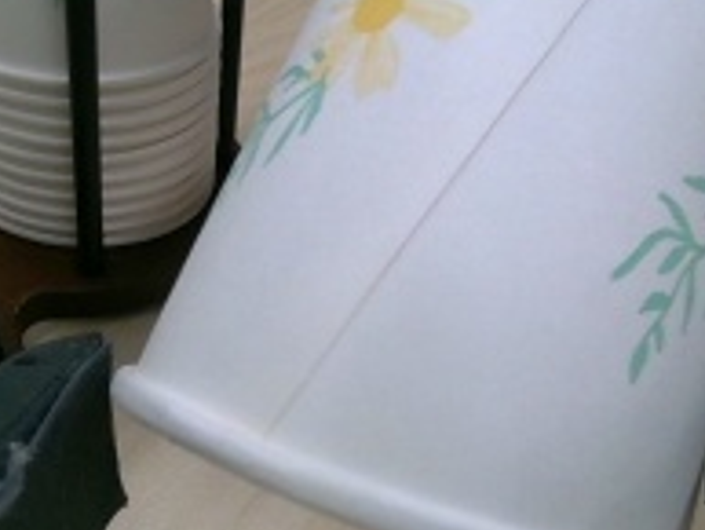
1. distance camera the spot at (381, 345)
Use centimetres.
6.9 centimetres.
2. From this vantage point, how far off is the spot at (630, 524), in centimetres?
7.1 centimetres.
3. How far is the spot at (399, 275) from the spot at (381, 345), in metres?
0.006 metres.
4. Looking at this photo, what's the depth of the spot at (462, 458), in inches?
2.6 inches.
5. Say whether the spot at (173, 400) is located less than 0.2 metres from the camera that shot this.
Yes.
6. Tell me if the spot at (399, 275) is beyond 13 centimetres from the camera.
No.
